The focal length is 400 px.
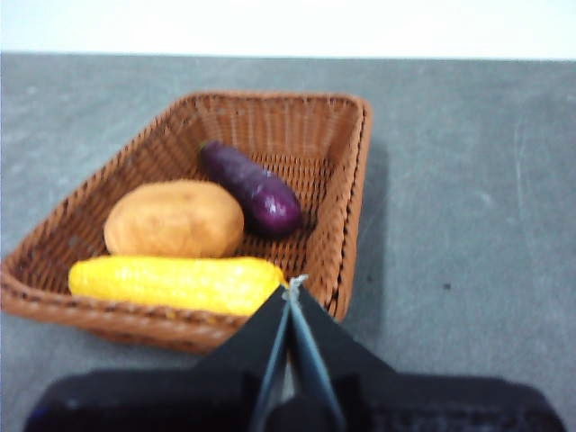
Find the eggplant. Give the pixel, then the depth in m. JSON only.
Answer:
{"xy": [250, 189], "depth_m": 0.297}

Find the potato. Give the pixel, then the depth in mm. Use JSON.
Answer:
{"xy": [173, 219], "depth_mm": 248}

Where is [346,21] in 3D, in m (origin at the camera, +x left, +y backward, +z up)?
(-0.086, -0.677, 0.322)

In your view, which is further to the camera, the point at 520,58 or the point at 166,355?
the point at 520,58

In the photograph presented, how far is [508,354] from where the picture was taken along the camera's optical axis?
9.49 inches

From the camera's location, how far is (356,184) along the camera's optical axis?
27.6 cm

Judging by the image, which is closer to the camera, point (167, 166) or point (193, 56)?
point (167, 166)

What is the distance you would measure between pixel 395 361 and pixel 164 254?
0.154 metres

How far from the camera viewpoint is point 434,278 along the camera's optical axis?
291mm

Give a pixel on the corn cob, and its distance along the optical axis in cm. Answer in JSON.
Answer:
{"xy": [175, 283], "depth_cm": 22.3}

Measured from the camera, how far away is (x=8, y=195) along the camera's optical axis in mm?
394

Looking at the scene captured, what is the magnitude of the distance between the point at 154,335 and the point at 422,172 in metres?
0.305

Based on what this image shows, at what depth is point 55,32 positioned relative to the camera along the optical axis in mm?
782

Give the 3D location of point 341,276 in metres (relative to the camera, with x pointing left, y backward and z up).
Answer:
(-0.024, -0.207, -0.032)

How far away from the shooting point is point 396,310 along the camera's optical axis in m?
0.270

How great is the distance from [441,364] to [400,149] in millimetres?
260

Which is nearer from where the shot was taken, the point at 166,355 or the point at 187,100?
the point at 166,355

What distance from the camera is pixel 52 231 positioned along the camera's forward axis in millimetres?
251

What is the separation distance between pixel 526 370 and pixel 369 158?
0.253 meters

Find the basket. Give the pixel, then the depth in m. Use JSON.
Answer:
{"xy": [346, 180], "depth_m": 0.277}

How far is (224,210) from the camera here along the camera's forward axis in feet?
0.845
